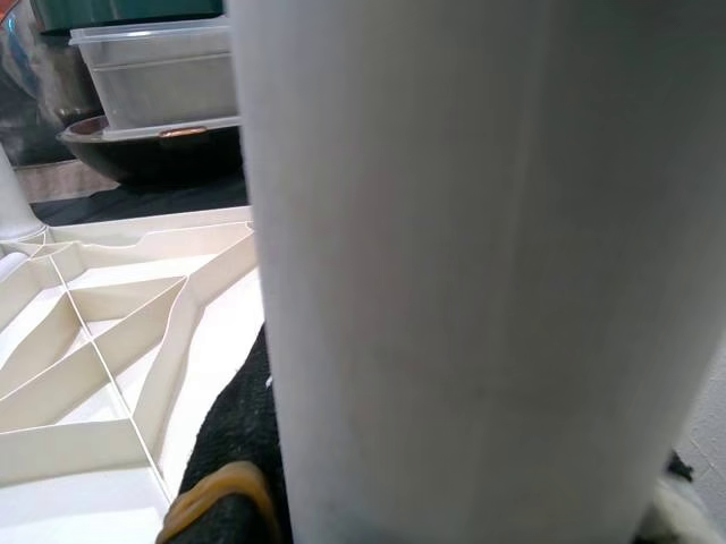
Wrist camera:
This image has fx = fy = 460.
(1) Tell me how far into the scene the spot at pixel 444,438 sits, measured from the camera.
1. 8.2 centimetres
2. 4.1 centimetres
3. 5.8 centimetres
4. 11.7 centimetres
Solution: 3.
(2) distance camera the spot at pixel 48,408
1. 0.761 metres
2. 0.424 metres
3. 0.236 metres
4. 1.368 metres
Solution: 3.
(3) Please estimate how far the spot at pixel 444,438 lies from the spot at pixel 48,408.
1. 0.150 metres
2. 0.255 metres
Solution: 2.
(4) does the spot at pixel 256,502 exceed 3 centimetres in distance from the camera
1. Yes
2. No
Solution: 1.
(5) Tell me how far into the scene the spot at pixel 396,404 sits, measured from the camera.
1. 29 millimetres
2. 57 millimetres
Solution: 2.
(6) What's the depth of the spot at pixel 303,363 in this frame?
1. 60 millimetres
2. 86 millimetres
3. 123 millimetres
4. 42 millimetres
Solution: 1.
